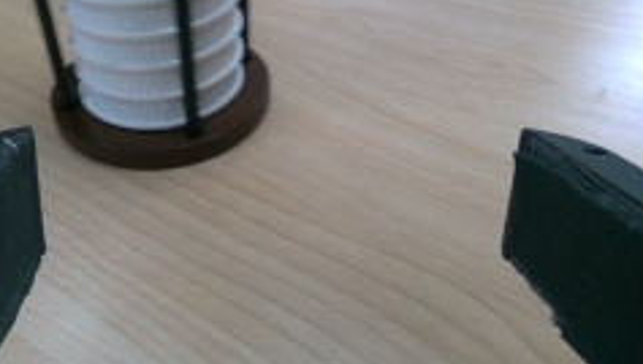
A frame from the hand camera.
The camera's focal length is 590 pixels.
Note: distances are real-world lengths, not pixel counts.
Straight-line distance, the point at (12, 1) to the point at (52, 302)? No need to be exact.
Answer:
260mm
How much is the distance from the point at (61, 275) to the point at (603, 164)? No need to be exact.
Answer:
180mm
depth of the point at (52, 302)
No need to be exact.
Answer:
196mm
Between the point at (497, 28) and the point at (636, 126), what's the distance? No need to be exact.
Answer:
98mm
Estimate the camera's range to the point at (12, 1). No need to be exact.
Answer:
362mm
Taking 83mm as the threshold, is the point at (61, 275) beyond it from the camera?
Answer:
yep
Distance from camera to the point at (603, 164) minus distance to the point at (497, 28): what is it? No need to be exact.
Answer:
-265mm
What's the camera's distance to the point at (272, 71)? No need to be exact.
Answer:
309mm
